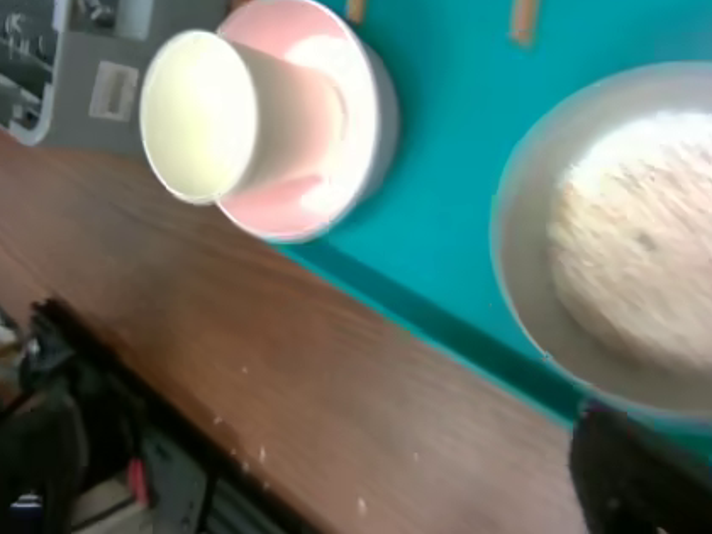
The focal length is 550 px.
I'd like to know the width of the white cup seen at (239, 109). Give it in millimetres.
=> roughly 92 millimetres
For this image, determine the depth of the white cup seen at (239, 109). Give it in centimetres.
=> About 23.2 centimetres from the camera.
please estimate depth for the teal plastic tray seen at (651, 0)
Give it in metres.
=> 0.217 metres.
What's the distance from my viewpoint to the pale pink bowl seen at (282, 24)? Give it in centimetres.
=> Looks like 27.0 centimetres.
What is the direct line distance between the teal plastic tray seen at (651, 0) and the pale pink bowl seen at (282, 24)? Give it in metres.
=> Around 0.160 metres.
